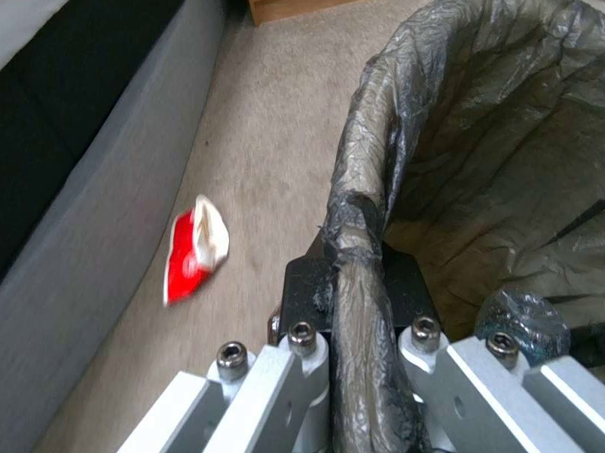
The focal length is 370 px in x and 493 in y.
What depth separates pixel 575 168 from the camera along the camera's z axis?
7.09 inches

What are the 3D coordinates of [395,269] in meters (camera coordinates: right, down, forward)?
(0.031, 0.011, 0.122)

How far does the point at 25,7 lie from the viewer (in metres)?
0.471

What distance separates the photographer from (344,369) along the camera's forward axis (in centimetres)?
9.4

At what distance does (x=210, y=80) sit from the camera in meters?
0.945

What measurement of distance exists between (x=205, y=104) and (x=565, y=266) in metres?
0.841

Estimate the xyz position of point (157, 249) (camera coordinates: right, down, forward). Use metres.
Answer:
(-0.261, 0.031, 0.680)

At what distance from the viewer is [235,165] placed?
2.492 ft

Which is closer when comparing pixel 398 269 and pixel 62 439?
pixel 398 269

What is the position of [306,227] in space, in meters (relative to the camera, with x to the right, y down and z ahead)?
(0.008, 0.002, 0.619)

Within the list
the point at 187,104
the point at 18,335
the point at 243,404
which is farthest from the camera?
the point at 187,104

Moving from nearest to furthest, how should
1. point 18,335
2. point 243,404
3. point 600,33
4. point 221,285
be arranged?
point 243,404
point 600,33
point 18,335
point 221,285

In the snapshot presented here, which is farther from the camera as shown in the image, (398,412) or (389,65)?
(389,65)

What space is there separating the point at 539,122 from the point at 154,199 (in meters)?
0.635

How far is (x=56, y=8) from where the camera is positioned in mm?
517

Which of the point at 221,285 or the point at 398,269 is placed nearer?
the point at 398,269

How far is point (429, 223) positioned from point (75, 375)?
1.719ft

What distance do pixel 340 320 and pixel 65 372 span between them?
1.786 ft

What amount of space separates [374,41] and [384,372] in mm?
884

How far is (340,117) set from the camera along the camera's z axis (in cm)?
75.8

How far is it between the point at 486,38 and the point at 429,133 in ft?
0.125

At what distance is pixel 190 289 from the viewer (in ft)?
1.921

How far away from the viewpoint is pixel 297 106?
0.816 meters
